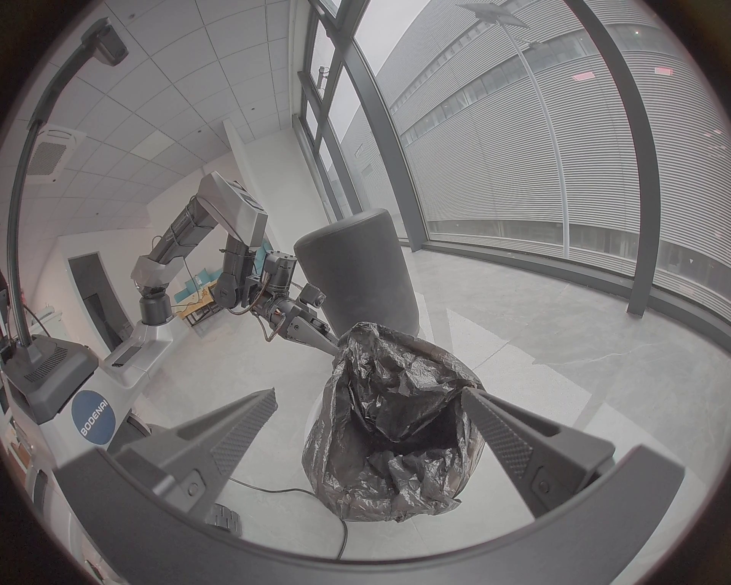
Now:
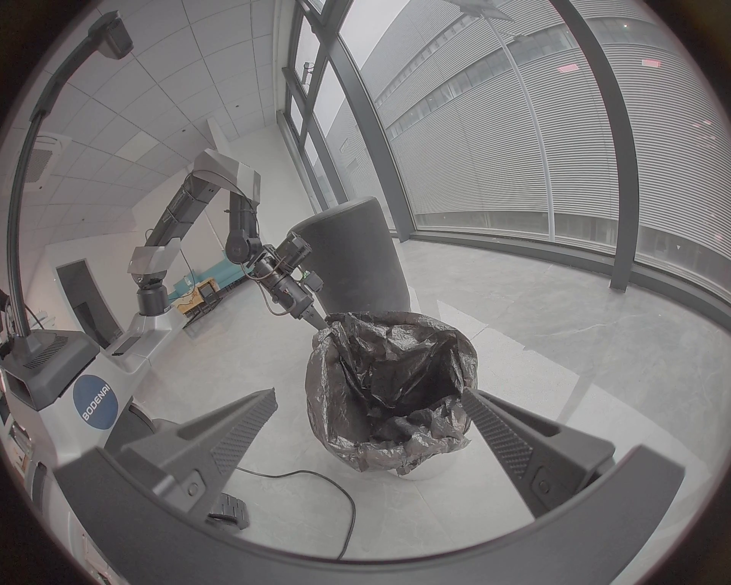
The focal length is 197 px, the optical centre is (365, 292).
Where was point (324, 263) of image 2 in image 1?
[330, 280]
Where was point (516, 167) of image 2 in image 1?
[534, 180]
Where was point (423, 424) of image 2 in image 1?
[419, 474]
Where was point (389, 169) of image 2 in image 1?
[403, 177]
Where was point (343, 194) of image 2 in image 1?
[356, 199]
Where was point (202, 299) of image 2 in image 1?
[212, 299]
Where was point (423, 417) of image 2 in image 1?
[420, 467]
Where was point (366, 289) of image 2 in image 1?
[374, 307]
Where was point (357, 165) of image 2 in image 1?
[371, 171]
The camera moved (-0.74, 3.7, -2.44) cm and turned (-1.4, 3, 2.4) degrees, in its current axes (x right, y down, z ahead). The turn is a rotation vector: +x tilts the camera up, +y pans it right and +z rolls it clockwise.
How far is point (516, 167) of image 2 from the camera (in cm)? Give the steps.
Match in image 1: (534, 180)
Lens distortion: too large to triangulate
Depth ~ 65.5 cm
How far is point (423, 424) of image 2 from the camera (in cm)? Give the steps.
Match in image 1: (419, 474)
Lens distortion: too large to triangulate
Depth ~ 18.2 cm
